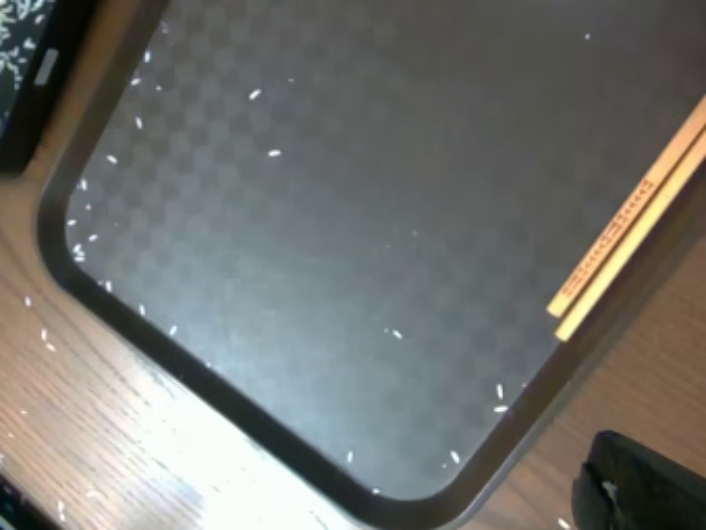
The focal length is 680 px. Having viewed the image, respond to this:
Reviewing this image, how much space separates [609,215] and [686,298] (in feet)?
0.164

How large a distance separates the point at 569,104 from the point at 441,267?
0.316 feet

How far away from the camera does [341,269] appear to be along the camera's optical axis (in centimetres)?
36.3

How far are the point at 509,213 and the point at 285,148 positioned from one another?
0.390 ft

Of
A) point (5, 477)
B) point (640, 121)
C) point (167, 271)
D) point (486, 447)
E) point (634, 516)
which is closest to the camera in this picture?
point (634, 516)

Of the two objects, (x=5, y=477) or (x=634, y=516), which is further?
(x=5, y=477)

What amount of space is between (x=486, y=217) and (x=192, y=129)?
0.166m

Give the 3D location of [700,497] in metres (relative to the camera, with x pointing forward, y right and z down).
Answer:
(0.081, 0.037, 0.025)

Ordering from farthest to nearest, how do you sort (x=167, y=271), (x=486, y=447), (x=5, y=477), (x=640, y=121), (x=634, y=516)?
(x=5, y=477)
(x=167, y=271)
(x=486, y=447)
(x=640, y=121)
(x=634, y=516)

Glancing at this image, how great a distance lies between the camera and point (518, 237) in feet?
1.129

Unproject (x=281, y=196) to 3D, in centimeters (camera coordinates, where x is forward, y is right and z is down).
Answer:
(36.6, -4.0, -3.7)

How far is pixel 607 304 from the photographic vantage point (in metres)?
0.336

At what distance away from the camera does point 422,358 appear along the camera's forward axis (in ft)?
1.175

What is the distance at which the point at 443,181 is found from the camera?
34.8 centimetres

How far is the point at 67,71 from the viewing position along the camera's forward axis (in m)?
0.383

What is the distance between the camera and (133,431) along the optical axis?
1.316ft

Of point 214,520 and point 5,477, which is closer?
point 214,520

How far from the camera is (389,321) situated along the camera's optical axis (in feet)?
1.182

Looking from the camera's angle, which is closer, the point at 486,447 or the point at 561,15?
the point at 561,15

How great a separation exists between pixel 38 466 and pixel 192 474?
113 mm

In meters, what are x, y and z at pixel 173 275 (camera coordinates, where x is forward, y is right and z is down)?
(0.384, -0.105, 0.006)

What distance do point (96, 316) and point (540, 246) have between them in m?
0.253

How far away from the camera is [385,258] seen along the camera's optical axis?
1.174ft
